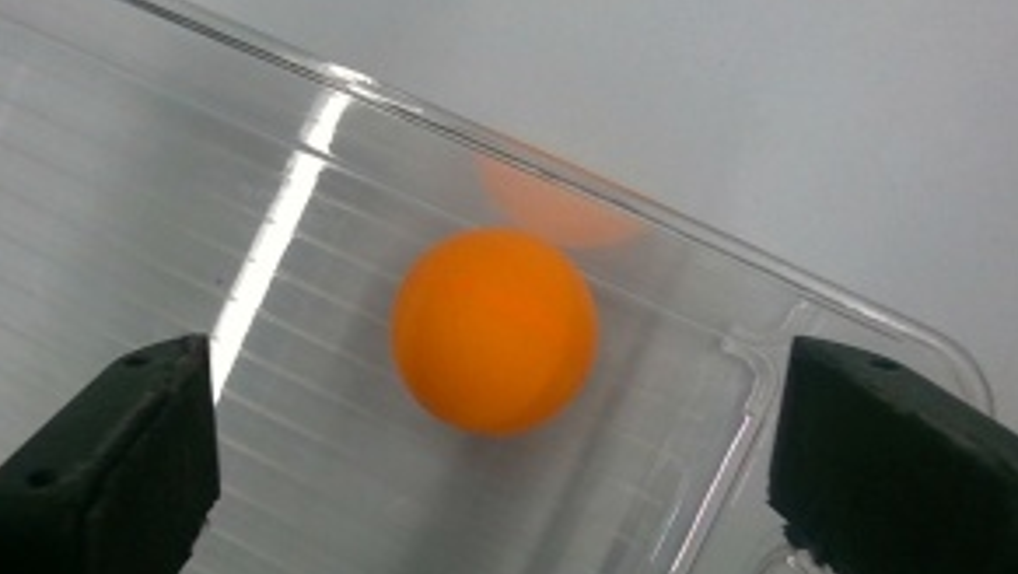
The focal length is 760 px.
> Can you tell whether the orange ball at pixel (495, 330) is broader than 0.85 inches?
Yes.
> Give me the range from the camera to the orange ball at pixel (495, 330). Round it. Reply in plain English.
5 inches or so.
